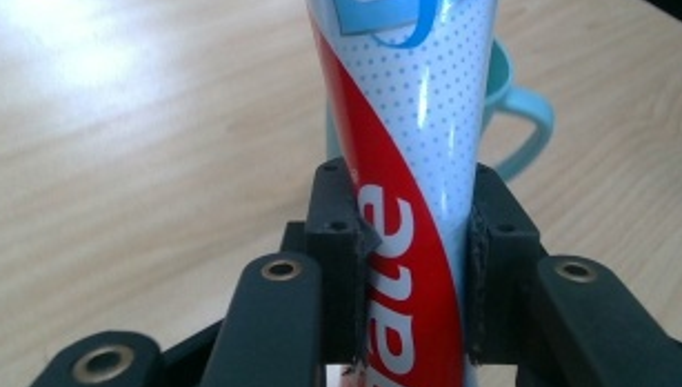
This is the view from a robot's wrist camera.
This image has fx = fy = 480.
Operator: In this picture, how far from the camera is the toothpaste tube at pixel (412, 147)? Tell me briefly.
Robot: The camera is 7.6 cm from the toothpaste tube at pixel (412, 147).
Operator: In this picture, how far from the camera is pixel (29, 314)? Tell me briefly.
Robot: The camera is 23.0 cm from pixel (29, 314).
Operator: In this picture, how far from the camera is pixel (354, 239)? Tell me briefly.
Robot: The camera is 7.7 cm from pixel (354, 239).
Operator: In this picture, how far from the camera is pixel (305, 274)? Tell me briefly.
Robot: The camera is 7.3 cm from pixel (305, 274).
